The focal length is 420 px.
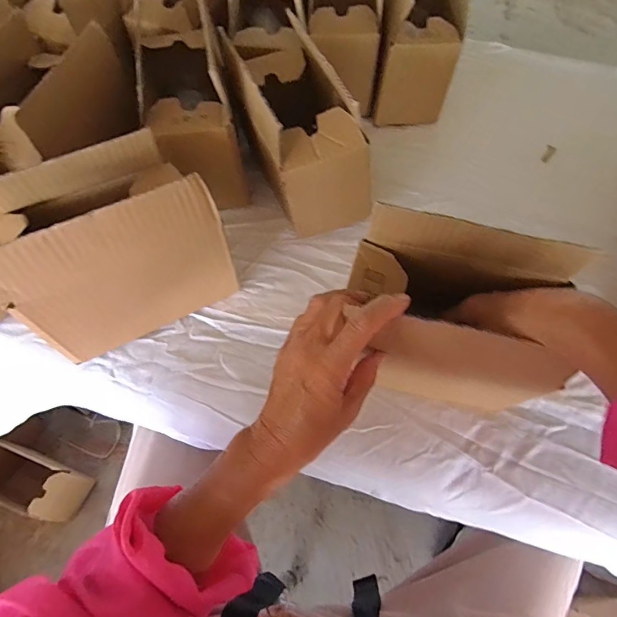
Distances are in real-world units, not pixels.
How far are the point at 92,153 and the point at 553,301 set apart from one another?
0.362 m

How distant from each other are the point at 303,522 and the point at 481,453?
0.665 m

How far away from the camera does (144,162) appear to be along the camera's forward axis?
1.264 ft

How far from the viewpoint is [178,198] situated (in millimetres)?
330

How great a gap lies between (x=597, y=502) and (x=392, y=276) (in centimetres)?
28.1

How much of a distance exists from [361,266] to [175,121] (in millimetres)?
246

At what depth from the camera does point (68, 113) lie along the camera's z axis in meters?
0.419

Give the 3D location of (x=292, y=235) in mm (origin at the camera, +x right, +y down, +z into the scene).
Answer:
(-19, -86, 499)

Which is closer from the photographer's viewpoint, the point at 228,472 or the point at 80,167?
the point at 228,472

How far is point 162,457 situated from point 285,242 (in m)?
0.290

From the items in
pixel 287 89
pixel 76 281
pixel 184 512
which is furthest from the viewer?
pixel 287 89

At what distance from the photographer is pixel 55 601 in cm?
26.4

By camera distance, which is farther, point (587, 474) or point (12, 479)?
point (12, 479)

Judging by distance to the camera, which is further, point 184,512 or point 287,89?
point 287,89

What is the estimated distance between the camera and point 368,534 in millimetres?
914

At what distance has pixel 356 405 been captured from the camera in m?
0.286

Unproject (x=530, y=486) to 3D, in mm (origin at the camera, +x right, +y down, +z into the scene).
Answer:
(204, 163, 375)

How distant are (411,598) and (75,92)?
629 mm

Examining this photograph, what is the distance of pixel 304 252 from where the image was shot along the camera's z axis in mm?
487

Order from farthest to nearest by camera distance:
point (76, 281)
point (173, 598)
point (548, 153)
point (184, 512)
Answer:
point (548, 153), point (76, 281), point (184, 512), point (173, 598)

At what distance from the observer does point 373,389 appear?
16.18 inches

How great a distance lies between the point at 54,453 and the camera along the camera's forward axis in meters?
1.056

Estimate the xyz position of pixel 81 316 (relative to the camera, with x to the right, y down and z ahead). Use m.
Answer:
(-0.198, 0.007, 0.373)
